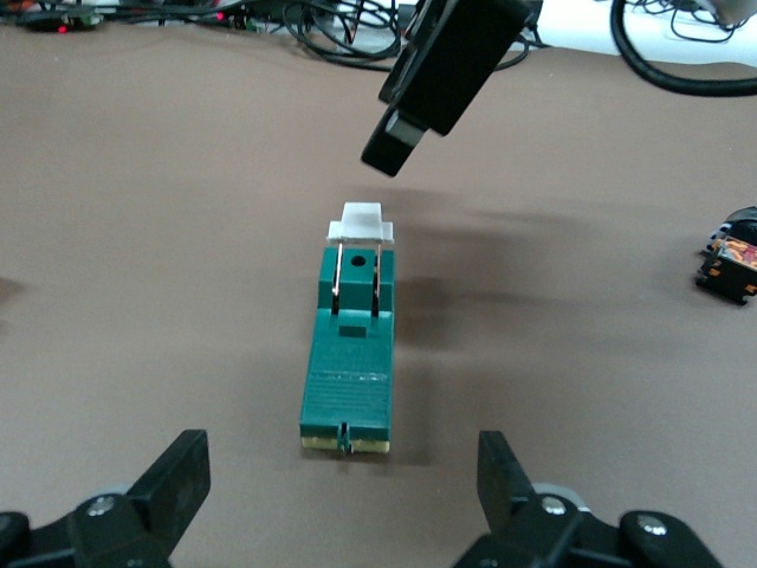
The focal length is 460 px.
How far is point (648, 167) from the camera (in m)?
0.416
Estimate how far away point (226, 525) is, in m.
0.211
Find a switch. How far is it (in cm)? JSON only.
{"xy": [351, 356], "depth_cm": 23.8}
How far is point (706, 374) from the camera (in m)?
0.273
